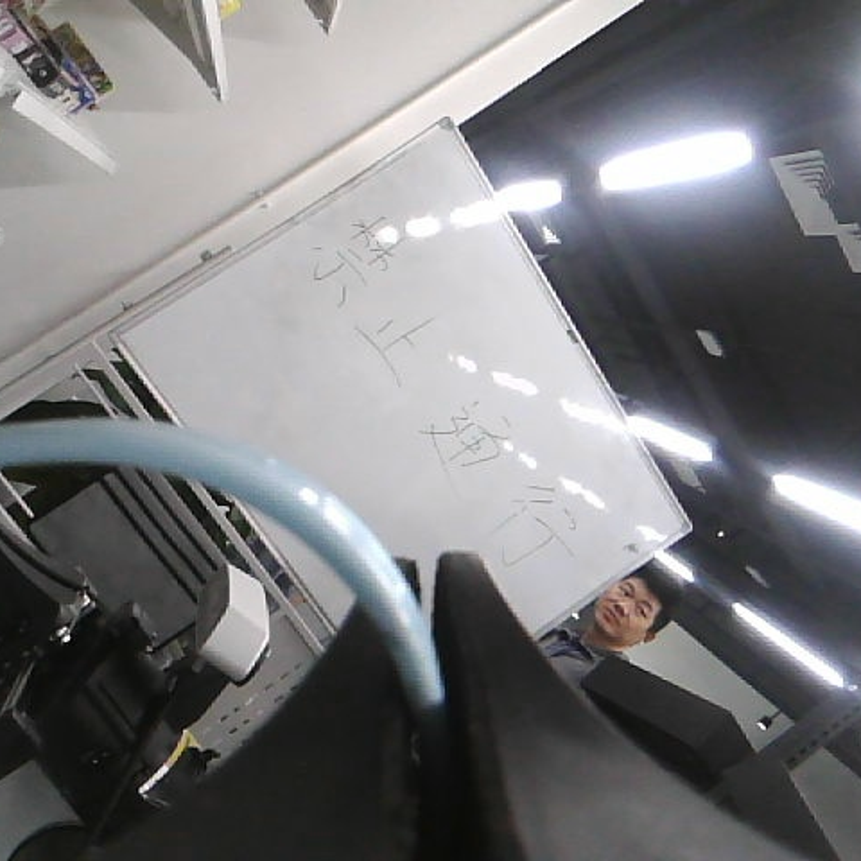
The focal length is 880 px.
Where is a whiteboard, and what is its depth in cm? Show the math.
Location: (413, 411)
Opposite edges: (282, 225), (534, 632)
Apparent size = sqrt((534 - 282)^2 + (632 - 225)^2) = 479 px
Physical size ≈ 112.7 cm
Depth = focal length * physical size / apparent size = 880 * 112.7 / 479 = 207.0 cm
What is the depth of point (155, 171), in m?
2.18
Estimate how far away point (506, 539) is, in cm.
211.4
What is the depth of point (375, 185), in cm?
195.2
